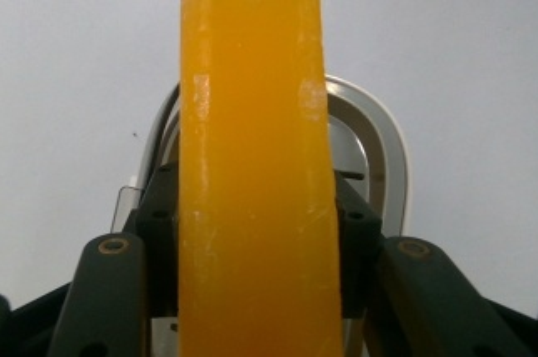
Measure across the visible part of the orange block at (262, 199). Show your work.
Physical span: about 3.2 cm
Edges: (179, 200), (334, 199)
Span in pixels = sqrt((334 - 179)^2 + (200 - 199)^2) = 155 px
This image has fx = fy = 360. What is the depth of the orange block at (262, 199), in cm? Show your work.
Depth = focal length * physical span / span in pixels = 360 * 3.2 / 155 = 7.4 cm
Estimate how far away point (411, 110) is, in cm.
16.7
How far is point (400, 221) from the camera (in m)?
0.16
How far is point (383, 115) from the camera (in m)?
0.16
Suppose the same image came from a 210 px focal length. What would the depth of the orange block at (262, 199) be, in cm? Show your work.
Depth = focal length * physical span / span in pixels = 210 * 3.2 / 155 = 4.3 cm
